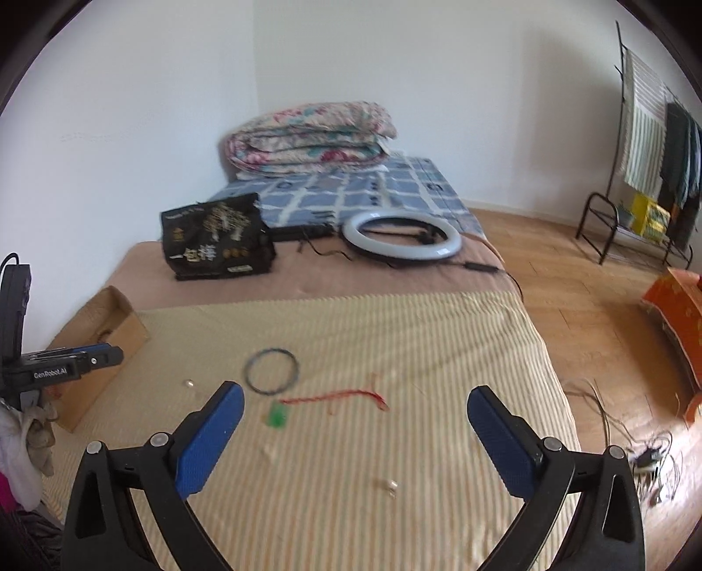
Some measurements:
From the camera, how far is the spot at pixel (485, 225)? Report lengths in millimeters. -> around 1388 mm
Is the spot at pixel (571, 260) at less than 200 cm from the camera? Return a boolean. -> true
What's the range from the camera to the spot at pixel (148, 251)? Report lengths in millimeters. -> around 593 mm
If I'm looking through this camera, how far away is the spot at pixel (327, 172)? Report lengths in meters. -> around 1.074 m
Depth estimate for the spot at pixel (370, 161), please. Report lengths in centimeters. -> around 104.5 cm
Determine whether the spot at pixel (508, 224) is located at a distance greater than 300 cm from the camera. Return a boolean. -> false
